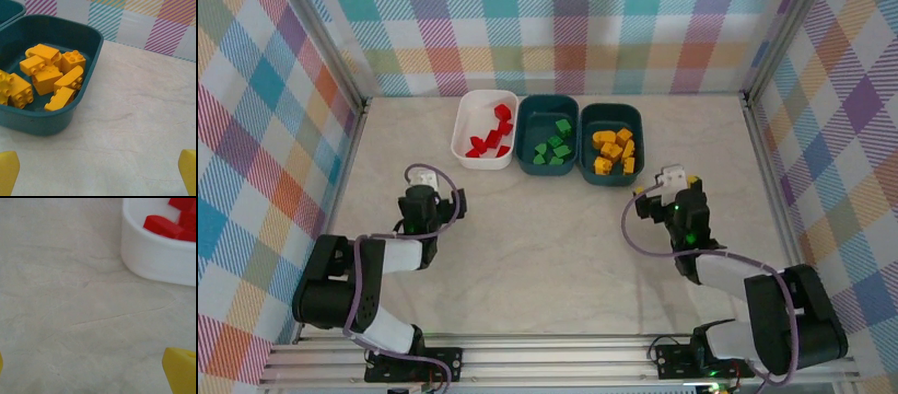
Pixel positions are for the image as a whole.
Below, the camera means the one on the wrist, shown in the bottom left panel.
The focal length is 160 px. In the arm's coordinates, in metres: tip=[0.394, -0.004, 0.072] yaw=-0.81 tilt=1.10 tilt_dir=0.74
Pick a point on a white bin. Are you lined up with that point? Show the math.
White bin: at (165, 267)
Where the gripper would land if it went straight down: (79, 375)
Gap right in the image ≈ 0.086 m
Gap up in the image ≈ 0.092 m
Image right, in the arm's axes = (cos(yaw), sin(yaw)) = (cos(-0.81), sin(-0.81)) = (0.689, -0.724)
Image up, in the arm's axes = (-sin(yaw), cos(yaw)) = (0.724, 0.689)
Move = gap right × image right + gap up × image up = 0.086 × (0.689, -0.724) + 0.092 × (0.724, 0.689) = (0.126, 0.001) m
Goal = tip + move = (0.394, -0.004) + (0.126, 0.001) = (0.520, -0.003) m
Distance to move = √(0.126² + 0.001²) = 0.126 m
Lined up (within 0.02 m)? 0.126 ≥ 0.02, so no
